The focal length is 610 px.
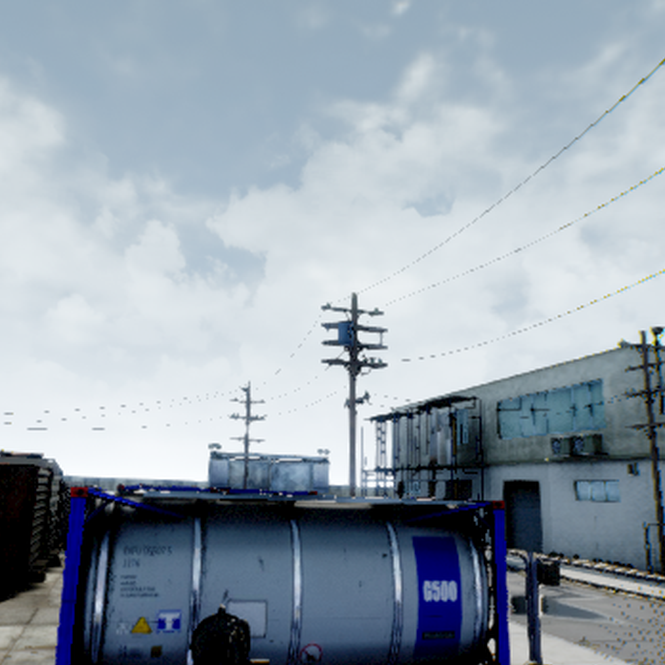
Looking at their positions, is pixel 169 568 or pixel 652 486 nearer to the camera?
pixel 169 568

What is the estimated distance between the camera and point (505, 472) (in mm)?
37369

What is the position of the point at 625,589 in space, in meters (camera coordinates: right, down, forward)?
(10.19, 9.18, 22.07)

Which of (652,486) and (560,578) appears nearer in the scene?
(560,578)

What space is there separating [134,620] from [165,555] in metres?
0.94

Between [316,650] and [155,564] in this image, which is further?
[316,650]

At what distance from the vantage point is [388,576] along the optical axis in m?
9.48

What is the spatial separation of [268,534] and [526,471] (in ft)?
96.1

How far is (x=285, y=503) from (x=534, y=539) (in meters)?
28.9

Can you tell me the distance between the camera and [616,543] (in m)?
28.9

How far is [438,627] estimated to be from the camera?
9582 mm

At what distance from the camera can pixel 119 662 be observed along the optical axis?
8092mm

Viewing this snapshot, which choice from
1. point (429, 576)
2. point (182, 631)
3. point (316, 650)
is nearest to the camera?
point (182, 631)

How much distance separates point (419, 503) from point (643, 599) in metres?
15.6

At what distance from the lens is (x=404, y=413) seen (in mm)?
46643

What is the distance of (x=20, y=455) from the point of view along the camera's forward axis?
18.4 metres

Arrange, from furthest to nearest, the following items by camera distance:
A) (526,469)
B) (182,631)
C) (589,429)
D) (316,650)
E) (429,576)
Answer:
(526,469) > (589,429) > (429,576) > (316,650) > (182,631)

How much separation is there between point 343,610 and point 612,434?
2424cm

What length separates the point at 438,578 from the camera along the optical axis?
974cm

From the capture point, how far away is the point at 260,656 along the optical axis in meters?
8.72

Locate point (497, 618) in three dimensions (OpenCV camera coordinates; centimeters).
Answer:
(261, 464, 987)

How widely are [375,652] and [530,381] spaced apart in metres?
28.6

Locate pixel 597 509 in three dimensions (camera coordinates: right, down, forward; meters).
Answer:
(12.56, 8.69, 30.23)
